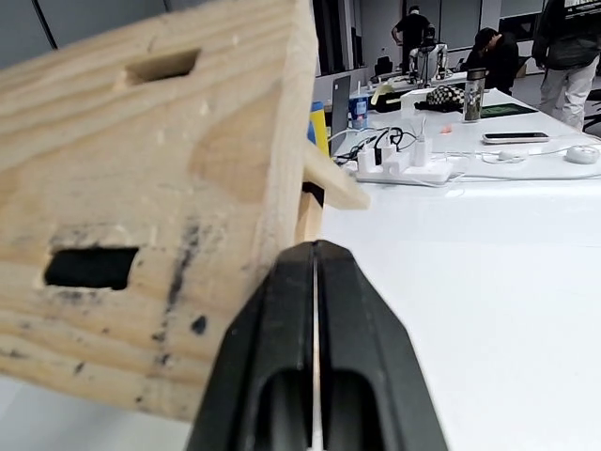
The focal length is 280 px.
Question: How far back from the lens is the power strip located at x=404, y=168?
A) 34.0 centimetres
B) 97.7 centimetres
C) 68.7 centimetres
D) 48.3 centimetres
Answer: C

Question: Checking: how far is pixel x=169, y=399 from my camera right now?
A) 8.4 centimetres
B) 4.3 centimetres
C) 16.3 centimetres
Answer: A

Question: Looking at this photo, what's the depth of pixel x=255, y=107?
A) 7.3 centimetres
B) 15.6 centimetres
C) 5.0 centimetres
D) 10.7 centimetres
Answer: D

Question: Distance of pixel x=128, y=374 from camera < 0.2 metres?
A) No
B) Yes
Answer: B

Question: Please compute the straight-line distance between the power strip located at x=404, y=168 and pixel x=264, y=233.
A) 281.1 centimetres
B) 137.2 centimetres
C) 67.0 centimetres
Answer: C

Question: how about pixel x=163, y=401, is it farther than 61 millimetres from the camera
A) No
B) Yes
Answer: B

